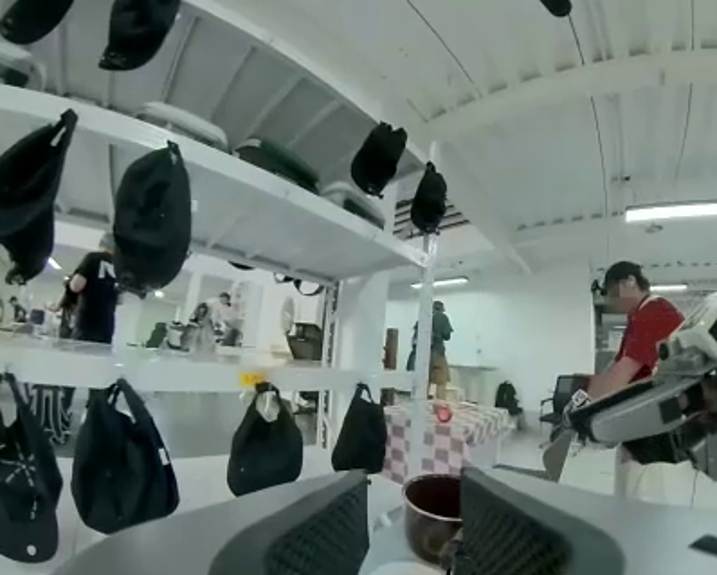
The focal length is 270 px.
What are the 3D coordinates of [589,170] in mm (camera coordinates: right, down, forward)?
(2095, -1214, 1954)

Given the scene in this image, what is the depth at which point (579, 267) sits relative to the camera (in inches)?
136.84

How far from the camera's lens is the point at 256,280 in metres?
5.029

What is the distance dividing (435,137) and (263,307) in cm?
378.2

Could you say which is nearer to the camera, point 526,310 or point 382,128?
point 382,128

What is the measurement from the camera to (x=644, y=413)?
115 mm

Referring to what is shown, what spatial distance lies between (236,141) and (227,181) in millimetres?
652

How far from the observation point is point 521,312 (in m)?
3.900

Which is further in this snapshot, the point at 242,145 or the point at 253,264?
the point at 253,264

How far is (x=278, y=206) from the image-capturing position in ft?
2.248

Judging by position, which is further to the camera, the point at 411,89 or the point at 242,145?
the point at 411,89

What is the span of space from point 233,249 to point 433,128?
181.0cm

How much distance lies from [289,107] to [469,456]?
155.4 centimetres

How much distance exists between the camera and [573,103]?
1443mm

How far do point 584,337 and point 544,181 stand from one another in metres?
2.498

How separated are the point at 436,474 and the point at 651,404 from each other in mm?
587

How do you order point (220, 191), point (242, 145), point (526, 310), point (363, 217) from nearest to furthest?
point (220, 191) → point (242, 145) → point (363, 217) → point (526, 310)

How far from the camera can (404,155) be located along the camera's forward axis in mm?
1035

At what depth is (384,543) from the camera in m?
0.433

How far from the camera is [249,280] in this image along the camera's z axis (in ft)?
16.561

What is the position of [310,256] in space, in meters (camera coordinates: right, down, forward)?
(-0.188, -0.121, 1.093)

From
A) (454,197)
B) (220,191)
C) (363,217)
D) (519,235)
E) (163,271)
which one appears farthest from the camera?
(519,235)

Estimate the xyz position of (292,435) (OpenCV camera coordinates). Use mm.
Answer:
(-140, 287, 495)
